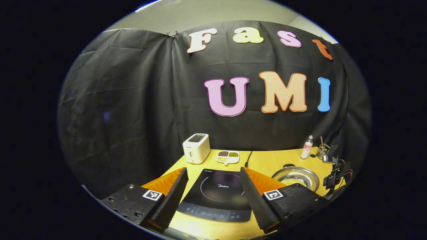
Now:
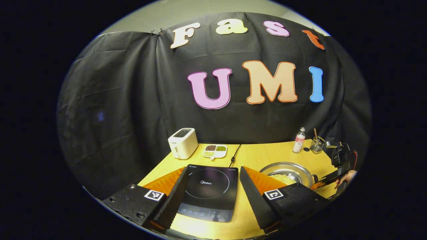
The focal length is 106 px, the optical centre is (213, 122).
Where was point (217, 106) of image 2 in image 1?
[232, 114]
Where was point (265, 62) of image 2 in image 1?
[279, 73]
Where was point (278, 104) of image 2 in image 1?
[289, 114]
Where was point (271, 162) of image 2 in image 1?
[281, 167]
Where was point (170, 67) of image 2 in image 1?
[187, 72]
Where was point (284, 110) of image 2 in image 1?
[294, 119]
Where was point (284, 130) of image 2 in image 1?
[293, 138]
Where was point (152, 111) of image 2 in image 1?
[165, 115]
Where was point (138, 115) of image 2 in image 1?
[151, 118]
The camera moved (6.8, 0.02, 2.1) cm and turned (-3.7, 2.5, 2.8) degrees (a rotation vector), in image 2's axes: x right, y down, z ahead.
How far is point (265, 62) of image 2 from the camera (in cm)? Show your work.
Match in image 1: (279, 73)
Lens distortion: too large to triangulate
Depth ~ 48.0 cm
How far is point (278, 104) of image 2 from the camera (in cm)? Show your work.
Match in image 1: (289, 114)
Lens distortion: too large to triangulate
Depth ~ 56.4 cm
